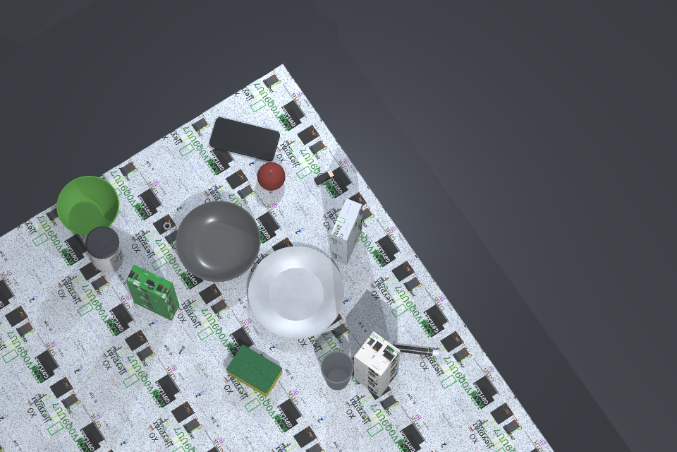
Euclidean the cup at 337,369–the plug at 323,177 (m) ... 0.44
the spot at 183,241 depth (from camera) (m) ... 4.49
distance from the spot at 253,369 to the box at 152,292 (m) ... 0.29
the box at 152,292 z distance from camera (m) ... 4.29
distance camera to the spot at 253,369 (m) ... 4.39
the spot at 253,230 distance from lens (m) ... 4.49
